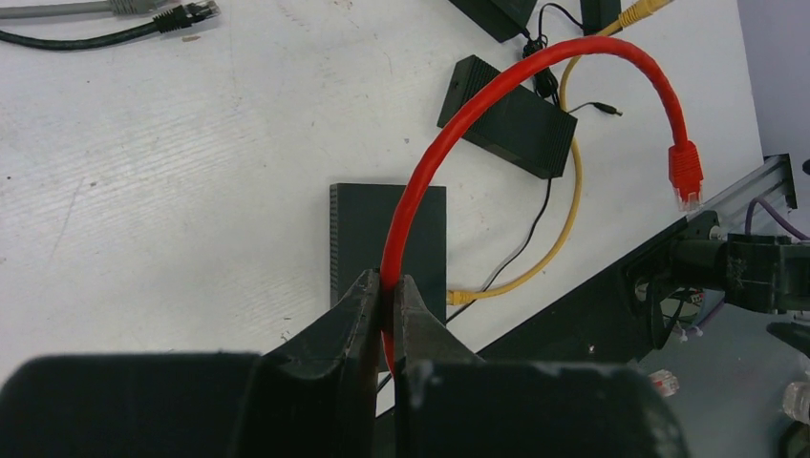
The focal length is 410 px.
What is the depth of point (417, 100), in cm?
37.7
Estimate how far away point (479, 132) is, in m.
0.375
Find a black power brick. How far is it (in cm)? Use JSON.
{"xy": [524, 128], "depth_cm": 39.8}
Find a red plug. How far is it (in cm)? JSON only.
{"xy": [684, 159], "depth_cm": 20.2}
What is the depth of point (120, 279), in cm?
28.8
